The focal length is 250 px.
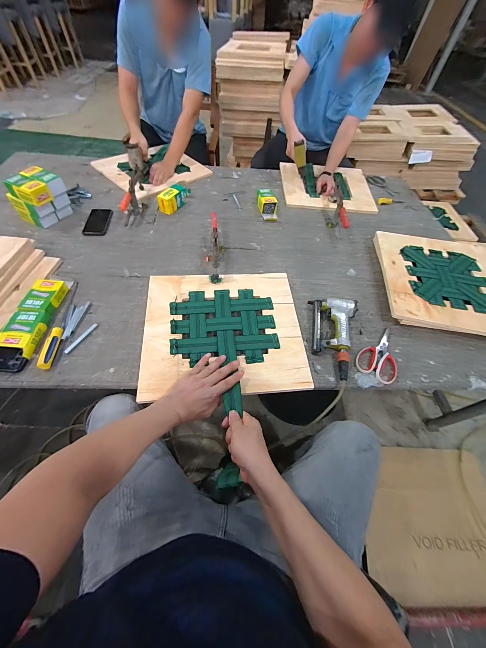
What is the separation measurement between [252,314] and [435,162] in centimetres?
224.5

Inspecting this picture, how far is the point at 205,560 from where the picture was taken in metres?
0.311

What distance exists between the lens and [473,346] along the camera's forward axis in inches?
28.22

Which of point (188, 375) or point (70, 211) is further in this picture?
point (70, 211)

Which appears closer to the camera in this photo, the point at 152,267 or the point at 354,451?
the point at 354,451

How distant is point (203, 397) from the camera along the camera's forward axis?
20.91 inches

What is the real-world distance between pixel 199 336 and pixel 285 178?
1.001 metres

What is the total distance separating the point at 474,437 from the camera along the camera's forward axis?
41.14 inches

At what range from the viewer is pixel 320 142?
55.15 inches

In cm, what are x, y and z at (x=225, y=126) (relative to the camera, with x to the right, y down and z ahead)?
(-13.6, -152.2, 191.8)

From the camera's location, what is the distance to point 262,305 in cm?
75.0

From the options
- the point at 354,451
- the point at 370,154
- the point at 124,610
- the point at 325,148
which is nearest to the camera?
the point at 124,610

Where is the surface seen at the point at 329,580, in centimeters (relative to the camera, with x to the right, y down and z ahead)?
(10.9, 32.3, 31.3)

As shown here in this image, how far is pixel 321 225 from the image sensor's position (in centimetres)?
105.2

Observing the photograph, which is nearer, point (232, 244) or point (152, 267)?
point (152, 267)

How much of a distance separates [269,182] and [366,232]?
535mm

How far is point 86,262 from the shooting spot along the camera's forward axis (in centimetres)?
82.5

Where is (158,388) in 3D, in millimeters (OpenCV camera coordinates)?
(-198, 150, 580)

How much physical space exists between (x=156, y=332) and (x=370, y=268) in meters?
0.758

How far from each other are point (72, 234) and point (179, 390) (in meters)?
0.770

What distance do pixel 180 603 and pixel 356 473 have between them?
0.381 meters

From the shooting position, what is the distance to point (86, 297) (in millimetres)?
736

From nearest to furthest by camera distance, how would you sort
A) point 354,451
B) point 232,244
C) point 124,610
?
point 124,610 → point 354,451 → point 232,244
